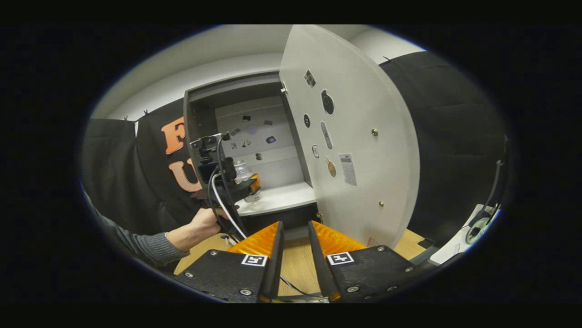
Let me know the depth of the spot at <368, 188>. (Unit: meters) around 0.184 m
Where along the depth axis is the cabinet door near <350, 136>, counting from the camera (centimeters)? around 19.2 cm
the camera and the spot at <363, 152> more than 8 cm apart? yes
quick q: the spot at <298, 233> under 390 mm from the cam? no
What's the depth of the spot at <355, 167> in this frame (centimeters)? around 20.6 cm
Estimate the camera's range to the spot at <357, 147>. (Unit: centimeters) around 18.5 cm
